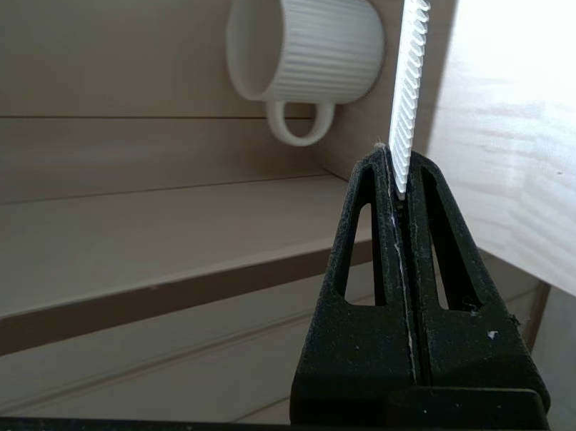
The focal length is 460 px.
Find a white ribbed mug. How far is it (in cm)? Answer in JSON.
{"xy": [304, 53], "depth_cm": 32.9}
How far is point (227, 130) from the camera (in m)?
0.412
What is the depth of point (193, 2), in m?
0.356
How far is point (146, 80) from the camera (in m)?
0.356
